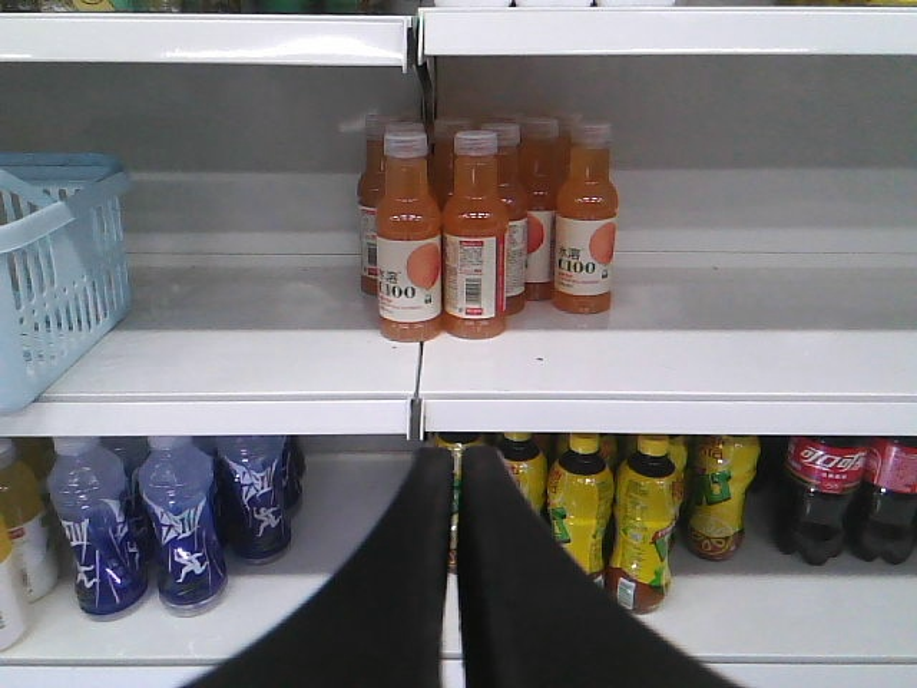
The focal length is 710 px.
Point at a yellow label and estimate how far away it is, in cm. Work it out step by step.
Position in the image: (578, 498)
Endpoints: (551, 516), (608, 522)
Size in pixels = sqrt((608 - 551)^2 + (522 - 516)^2) = 57 px
True size ≈ 5.9 cm
Distance = focal length * true size / size in pixels = 710 * 5.9 / 57 = 73.5 cm
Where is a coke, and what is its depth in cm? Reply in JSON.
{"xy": [823, 469], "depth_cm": 78.3}
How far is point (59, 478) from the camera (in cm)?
70.4
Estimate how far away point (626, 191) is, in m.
0.89
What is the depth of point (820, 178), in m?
0.88
